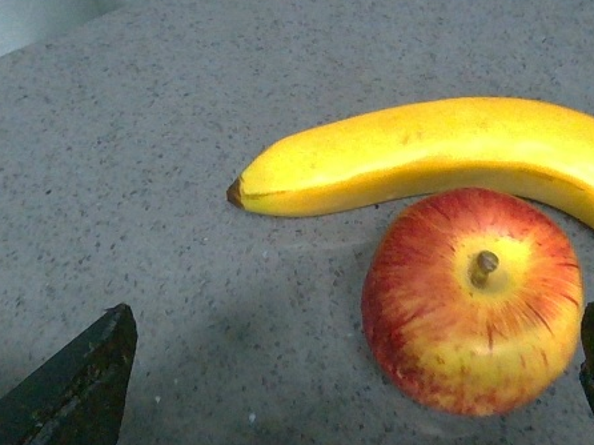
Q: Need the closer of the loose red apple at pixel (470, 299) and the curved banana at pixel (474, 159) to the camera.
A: The loose red apple
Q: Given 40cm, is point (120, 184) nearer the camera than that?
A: Yes
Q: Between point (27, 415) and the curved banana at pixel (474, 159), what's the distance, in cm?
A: 18.5cm
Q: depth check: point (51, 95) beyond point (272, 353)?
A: Yes
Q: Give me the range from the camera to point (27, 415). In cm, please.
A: 7.2cm
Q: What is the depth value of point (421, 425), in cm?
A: 19.5cm
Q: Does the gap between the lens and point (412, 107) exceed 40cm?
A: No
